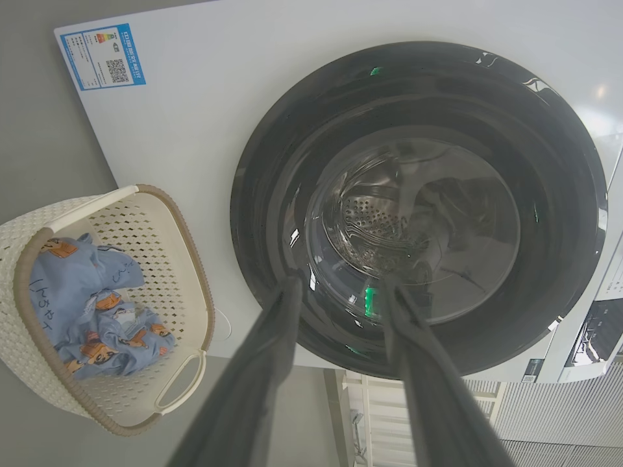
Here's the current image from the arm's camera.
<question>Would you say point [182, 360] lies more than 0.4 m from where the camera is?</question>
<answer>Yes</answer>
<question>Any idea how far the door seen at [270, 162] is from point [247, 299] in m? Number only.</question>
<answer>0.276</answer>
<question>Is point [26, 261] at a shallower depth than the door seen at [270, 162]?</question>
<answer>Yes</answer>
